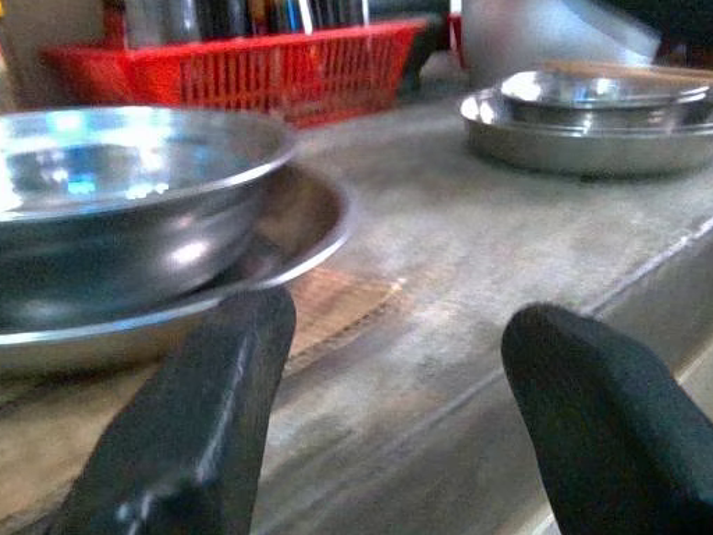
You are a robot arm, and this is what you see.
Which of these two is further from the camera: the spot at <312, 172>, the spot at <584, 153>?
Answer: the spot at <584, 153>
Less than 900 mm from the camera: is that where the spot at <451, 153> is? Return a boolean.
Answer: true
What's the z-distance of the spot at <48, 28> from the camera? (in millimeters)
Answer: 547 mm
